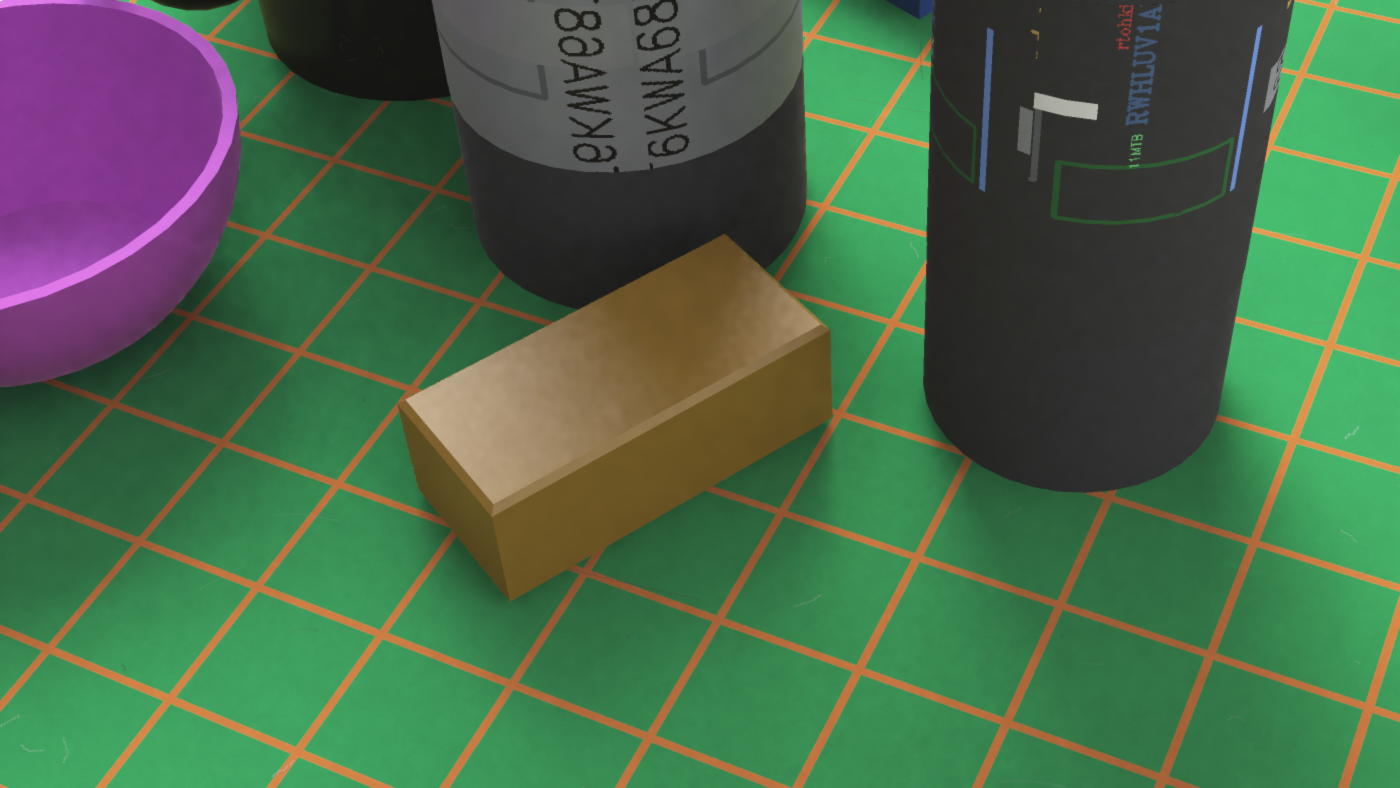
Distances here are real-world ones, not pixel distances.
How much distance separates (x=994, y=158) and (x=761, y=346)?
66mm

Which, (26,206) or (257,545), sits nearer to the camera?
(257,545)

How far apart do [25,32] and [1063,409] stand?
0.813 ft

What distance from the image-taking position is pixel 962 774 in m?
0.352

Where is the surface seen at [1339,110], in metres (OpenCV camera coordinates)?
(0.147, -0.065, 0.467)

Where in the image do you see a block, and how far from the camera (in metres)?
[618,413], 0.378 metres

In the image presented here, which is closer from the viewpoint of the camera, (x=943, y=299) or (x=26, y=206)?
(x=943, y=299)

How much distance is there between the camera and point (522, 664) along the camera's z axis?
1.226 ft

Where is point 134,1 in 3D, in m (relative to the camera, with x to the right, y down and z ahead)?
(-0.147, -0.102, 0.527)

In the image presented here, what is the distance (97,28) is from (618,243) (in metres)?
0.132

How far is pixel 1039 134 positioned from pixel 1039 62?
15 millimetres

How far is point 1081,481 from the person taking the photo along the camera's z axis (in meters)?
0.391

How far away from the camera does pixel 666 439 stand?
381 millimetres

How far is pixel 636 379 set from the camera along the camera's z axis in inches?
15.10

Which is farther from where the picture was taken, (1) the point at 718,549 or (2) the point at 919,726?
(1) the point at 718,549

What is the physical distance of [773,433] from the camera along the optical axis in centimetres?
40.0

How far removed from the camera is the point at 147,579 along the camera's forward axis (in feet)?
1.290

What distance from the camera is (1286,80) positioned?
476 millimetres
